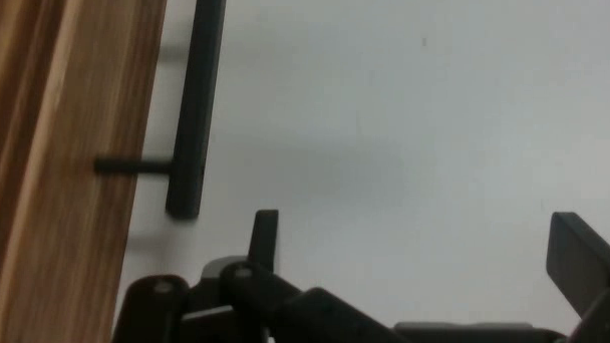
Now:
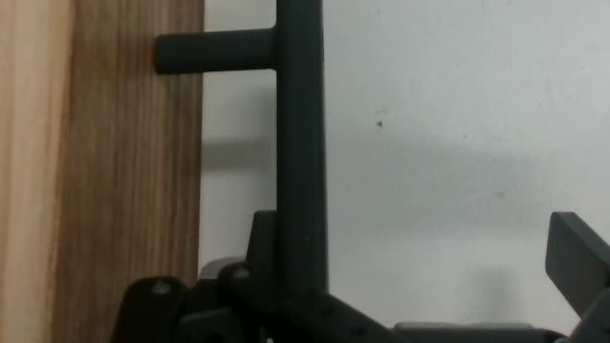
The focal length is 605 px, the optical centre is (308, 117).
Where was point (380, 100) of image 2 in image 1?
[426, 29]
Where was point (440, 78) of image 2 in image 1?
[464, 18]
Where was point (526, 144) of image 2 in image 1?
[516, 58]
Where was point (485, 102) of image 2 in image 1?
[491, 33]
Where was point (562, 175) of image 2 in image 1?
[537, 75]
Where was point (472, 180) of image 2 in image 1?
[482, 76]
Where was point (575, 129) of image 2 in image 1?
[546, 51]
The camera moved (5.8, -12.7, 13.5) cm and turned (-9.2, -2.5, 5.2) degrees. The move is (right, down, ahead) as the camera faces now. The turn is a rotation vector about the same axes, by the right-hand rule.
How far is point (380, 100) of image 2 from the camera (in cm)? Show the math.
Match in image 1: (426, 29)
Lens distortion: small
Without the rotation = (426, 29) rotated by (9.2, 2.5, -5.2) degrees = (445, -87)
Disparity in y = -87 − 100 = -187 px
Pixels from centre = -87 − 117 = -204 px
Depth = (focal length × move down − pixels from centre × move ahead) ÷ disparity = (605 × (-12.7) − (-204) × 13.5) ÷ (-187) = (-7683.5 − (-2754)) ÷ (-187) = -4929.5 ÷ (-187) = 26.4 cm
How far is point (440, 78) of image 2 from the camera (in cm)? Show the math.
Match in image 1: (464, 18)
Lens distortion: small
Without the rotation = (464, 18) rotated by (9.2, 2.5, -5.2) degrees = (485, -103)
Disparity in y = -103 − 78 = -181 px
Pixels from centre = -103 − 117 = -220 px
Depth = (focal length × move down − pixels from centre × move ahead) ÷ disparity = (605 × (-12.7) − (-220) × 13.5) ÷ (-181) = (-7683.5 − (-2970)) ÷ (-181) = -4713.5 ÷ (-181) = 26.0 cm
